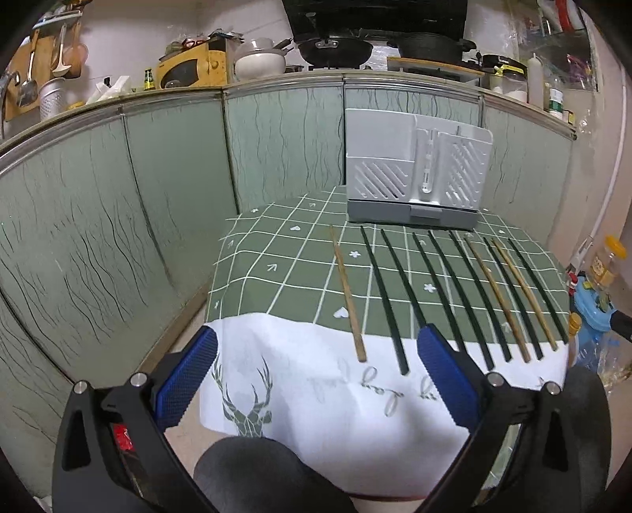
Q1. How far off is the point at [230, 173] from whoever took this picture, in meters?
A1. 0.897 m

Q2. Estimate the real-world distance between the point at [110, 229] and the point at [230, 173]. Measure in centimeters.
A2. 57.1 cm

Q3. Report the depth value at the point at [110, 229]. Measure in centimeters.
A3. 42.5 cm

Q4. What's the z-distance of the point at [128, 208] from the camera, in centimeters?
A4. 47.1 cm

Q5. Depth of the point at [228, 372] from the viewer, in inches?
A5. 9.8 in

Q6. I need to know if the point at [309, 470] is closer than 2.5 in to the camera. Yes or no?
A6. no

